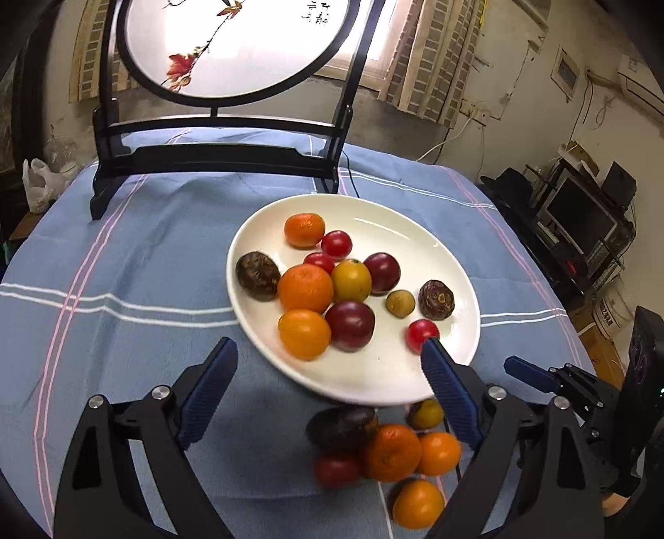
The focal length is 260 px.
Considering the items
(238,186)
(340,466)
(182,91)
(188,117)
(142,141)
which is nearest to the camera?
(340,466)

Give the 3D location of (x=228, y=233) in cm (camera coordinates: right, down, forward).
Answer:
(-11.3, -4.5, 27.3)

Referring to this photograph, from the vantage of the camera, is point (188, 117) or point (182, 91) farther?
point (188, 117)

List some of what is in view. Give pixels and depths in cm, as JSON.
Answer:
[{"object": "dark red plum", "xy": [382, 273], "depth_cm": 23.4}, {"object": "yellow-green fruit", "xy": [351, 280], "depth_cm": 21.2}, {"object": "big orange", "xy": [306, 287], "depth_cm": 19.1}]

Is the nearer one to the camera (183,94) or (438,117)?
(183,94)

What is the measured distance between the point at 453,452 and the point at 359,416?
0.08 meters

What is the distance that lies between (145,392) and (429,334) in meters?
0.23

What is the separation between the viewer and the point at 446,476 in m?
0.14

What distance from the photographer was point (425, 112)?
0.75 meters

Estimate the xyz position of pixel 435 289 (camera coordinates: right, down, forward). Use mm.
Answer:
(109, 16, 245)

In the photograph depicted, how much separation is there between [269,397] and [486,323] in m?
0.26

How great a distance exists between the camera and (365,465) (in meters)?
0.13

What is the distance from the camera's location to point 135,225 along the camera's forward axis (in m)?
0.24

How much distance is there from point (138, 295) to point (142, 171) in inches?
8.30

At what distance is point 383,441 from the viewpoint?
0.13m

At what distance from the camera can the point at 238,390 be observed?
16.2 cm

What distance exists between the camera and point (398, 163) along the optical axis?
0.55 metres

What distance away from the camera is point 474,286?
1.025ft
